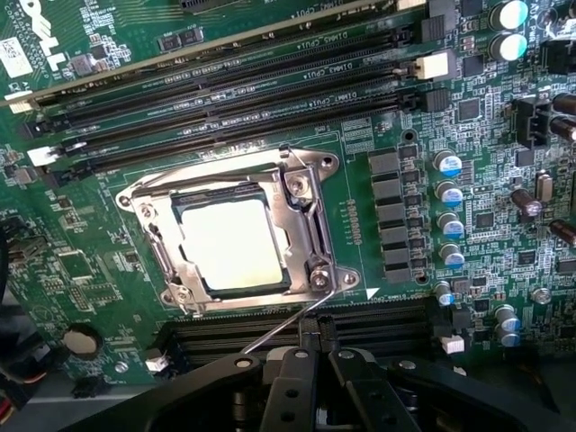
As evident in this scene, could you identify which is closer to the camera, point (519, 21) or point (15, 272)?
point (519, 21)

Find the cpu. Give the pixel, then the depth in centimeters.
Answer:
(232, 244), 15.7 centimeters

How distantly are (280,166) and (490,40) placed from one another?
0.277 ft

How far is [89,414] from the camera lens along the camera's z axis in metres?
0.212

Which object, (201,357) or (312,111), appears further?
(201,357)

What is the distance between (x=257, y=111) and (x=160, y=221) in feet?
0.219

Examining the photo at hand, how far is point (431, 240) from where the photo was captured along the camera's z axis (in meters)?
0.152

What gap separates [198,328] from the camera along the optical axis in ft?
0.616

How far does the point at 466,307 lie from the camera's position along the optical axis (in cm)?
16.3

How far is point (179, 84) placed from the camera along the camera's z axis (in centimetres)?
13.5

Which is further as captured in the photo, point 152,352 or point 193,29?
point 152,352

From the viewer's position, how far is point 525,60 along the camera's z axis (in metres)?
0.119

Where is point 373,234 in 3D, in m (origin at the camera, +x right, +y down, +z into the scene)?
(0.037, 0.006, 0.154)

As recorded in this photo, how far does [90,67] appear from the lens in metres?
0.138

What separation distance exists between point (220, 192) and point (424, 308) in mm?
106

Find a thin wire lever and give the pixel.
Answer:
(265,337)

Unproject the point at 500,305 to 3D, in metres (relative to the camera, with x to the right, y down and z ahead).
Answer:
(0.099, 0.040, 0.162)

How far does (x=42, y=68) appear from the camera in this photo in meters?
0.142

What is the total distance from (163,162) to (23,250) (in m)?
0.085
